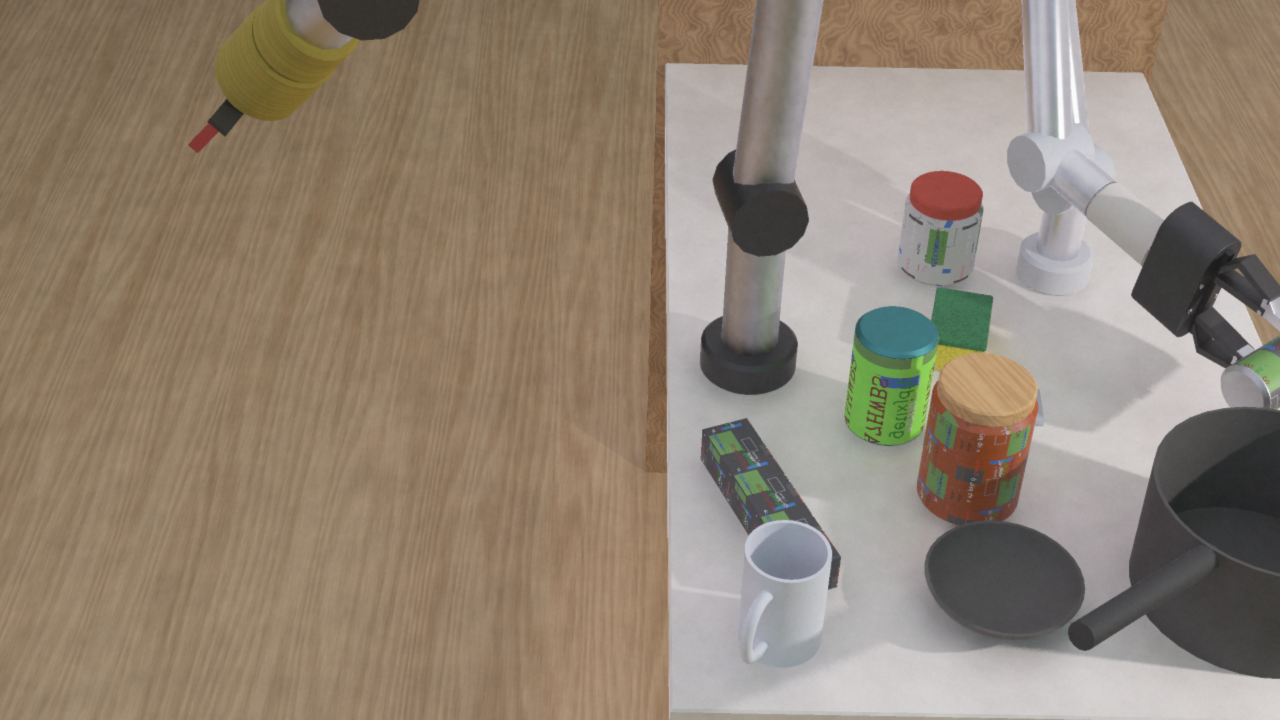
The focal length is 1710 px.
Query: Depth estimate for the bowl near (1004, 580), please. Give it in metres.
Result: 1.42 metres
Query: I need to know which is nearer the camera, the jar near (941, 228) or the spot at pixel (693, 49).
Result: the jar near (941, 228)
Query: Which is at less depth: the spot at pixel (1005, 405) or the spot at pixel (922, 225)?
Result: the spot at pixel (1005, 405)
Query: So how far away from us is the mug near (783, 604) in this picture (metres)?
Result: 1.31 metres
